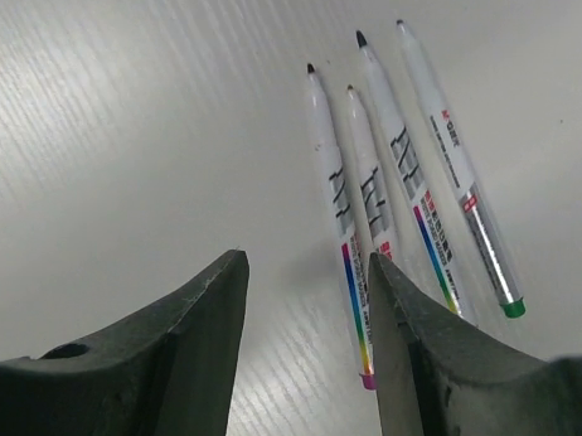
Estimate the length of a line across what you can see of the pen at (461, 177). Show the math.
True size ~ 13.1 cm
Opposite edges: (399, 20), (518, 317)
Size in the image = sqrt((518 - 399)**2 + (317 - 20)**2) = 320 px
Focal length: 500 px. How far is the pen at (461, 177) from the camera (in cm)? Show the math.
Distance from the camera = focal length * true size / size in the image = 500 * 13.1 / 320 = 20.5 cm
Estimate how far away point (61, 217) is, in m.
0.186
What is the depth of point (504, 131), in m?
0.203
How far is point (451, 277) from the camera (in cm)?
20.3
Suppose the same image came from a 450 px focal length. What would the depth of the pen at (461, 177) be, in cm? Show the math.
Distance from the camera = focal length * true size / size in the image = 450 * 13.1 / 320 = 18.4 cm
